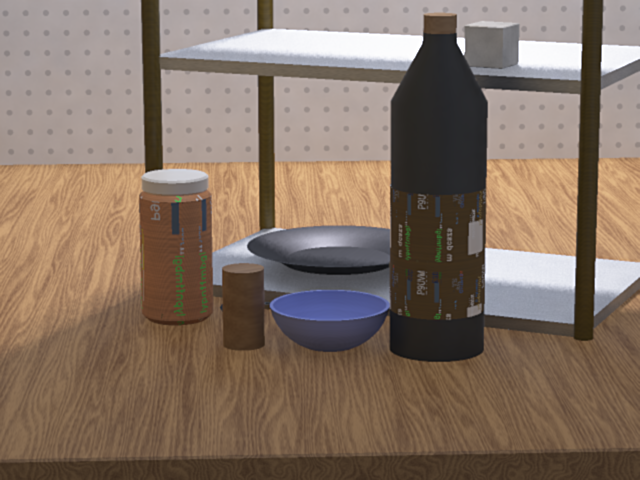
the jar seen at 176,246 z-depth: 1.81 m
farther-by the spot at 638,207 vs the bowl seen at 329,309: 0.56 m
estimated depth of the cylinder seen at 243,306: 1.74 m
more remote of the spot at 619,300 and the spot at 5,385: The spot at 619,300
